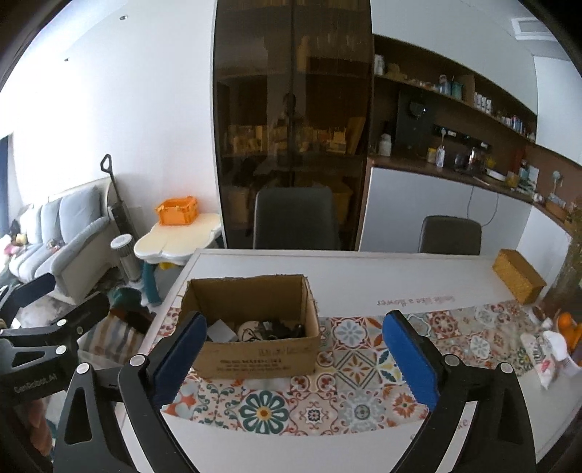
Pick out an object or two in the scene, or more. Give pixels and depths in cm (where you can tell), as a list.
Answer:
- woven yellow box (518, 277)
- white table (364, 277): 67.4 cm
- open cardboard box (255, 358): 33.9 cm
- white card (220, 329): 45.3 cm

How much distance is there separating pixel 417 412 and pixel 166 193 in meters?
1.996

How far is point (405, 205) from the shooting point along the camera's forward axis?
113.5cm

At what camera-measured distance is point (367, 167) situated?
1.115 metres

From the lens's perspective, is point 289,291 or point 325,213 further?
point 325,213

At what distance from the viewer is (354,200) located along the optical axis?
1.335 metres

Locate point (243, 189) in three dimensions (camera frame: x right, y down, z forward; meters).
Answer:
(-0.318, -0.378, 1.329)

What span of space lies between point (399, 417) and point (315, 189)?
95.4cm

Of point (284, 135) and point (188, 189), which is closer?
point (284, 135)

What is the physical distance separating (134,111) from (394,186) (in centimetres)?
199.6

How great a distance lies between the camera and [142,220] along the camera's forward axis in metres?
1.726

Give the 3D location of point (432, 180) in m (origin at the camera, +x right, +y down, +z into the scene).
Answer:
(0.773, -0.391, 1.040)

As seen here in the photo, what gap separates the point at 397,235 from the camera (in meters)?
1.236

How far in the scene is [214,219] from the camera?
1565 mm

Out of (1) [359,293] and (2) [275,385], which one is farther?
(1) [359,293]

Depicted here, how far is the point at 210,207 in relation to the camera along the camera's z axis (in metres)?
1.666

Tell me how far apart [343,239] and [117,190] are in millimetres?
1849

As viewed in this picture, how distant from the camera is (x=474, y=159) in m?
1.108
